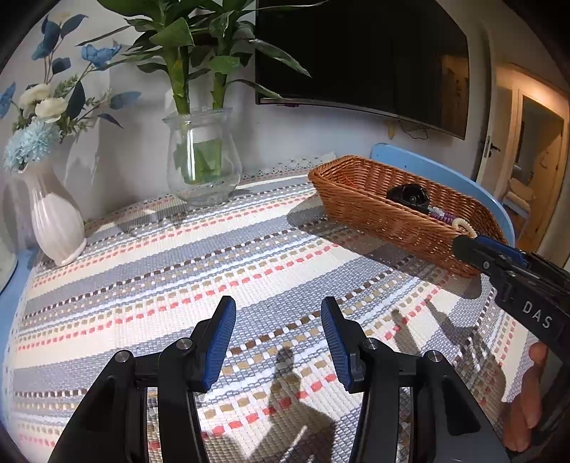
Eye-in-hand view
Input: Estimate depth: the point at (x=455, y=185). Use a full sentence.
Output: The point at (x=455, y=185) appears at a camera distance of 0.356 m.
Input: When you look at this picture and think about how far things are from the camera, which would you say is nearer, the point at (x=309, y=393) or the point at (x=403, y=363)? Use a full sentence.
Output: Between the point at (x=403, y=363) and the point at (x=309, y=393), the nearer to the camera turns out to be the point at (x=403, y=363).
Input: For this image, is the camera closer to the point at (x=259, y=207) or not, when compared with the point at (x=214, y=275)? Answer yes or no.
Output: No
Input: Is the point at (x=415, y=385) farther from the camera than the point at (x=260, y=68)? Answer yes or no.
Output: No
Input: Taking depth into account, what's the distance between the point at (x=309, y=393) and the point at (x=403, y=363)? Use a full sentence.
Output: The Euclidean distance from the point at (x=309, y=393) to the point at (x=403, y=363) measures 0.093 m.
